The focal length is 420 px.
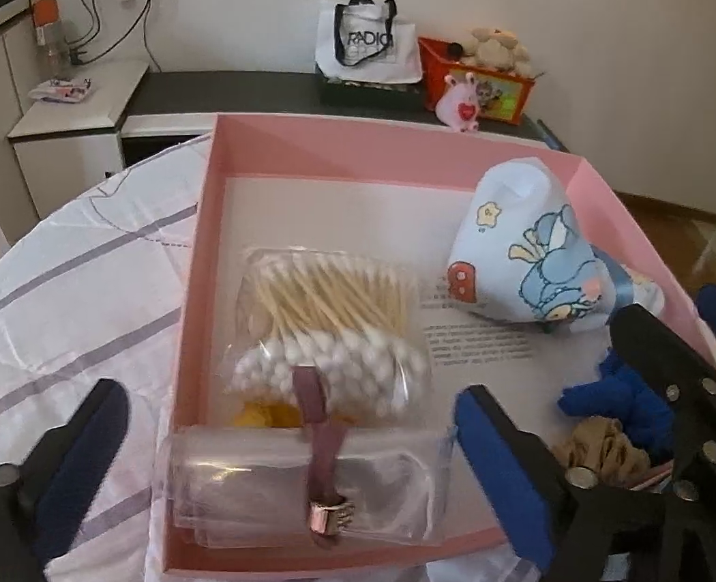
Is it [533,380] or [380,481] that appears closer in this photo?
[380,481]

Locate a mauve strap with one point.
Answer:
[326, 456]

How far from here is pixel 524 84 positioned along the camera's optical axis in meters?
1.345

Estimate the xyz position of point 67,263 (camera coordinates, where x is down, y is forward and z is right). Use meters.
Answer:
(-0.019, 0.263, -0.207)

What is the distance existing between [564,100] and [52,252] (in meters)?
1.896

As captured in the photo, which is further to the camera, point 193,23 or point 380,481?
point 193,23

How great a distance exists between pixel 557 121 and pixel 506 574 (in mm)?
1893

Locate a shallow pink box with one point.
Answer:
(555, 160)

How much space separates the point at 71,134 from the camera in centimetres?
97.3

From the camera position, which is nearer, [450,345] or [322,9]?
[450,345]

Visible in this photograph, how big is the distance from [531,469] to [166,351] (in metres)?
0.213

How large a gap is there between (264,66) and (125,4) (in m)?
0.548

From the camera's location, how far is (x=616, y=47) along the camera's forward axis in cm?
137.6

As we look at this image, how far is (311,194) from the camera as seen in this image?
0.344 m

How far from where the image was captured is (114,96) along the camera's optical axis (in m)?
1.093

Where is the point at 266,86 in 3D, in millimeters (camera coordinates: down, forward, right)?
(-675, 1303, -284)

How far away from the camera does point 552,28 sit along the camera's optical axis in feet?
4.333

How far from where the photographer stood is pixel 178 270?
27.6cm

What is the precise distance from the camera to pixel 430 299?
0.980ft
